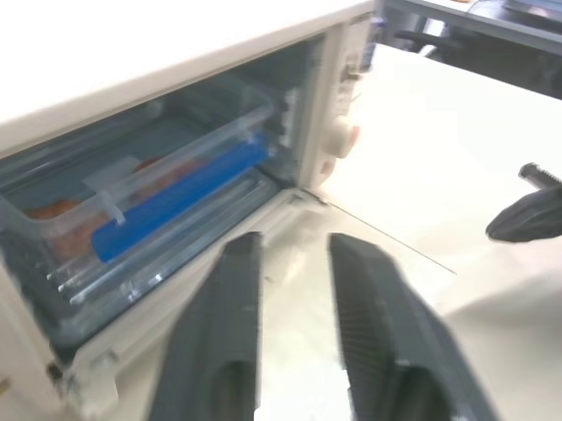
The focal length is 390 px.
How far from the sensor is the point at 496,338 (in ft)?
0.951

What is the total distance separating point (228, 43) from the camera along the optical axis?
6.79 inches

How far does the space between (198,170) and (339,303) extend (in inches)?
6.71

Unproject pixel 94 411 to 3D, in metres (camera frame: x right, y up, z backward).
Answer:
(-0.100, -0.109, -0.200)

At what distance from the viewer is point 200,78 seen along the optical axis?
0.161 meters

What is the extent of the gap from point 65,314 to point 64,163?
0.138 meters

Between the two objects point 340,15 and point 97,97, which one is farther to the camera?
point 340,15

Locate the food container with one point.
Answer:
(142, 196)

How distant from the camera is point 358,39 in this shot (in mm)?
264

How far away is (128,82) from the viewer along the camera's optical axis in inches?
5.51

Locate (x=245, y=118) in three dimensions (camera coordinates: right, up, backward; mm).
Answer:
(-24, 62, -263)

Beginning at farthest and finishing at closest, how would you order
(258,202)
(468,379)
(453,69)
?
(453,69), (258,202), (468,379)

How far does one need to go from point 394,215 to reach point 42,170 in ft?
1.013

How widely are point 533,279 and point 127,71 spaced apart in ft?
1.154

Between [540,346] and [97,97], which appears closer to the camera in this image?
[97,97]

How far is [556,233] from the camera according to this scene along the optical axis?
0.295 meters

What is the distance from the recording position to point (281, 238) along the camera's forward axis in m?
0.345

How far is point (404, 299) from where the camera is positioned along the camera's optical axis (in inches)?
2.78
